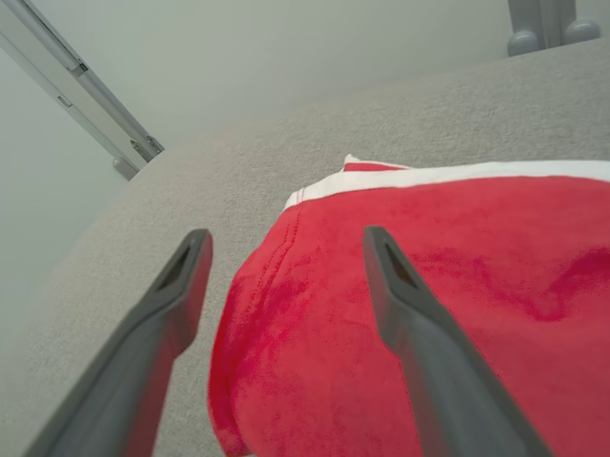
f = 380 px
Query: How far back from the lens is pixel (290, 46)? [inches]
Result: approximately 27.9in
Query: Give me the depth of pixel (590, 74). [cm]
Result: approximately 25.3cm
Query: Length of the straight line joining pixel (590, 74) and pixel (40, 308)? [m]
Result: approximately 0.566m
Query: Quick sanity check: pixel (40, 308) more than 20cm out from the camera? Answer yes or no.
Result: yes
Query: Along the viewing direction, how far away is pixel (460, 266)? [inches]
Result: approximately 5.8in
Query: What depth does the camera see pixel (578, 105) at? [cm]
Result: approximately 23.8cm
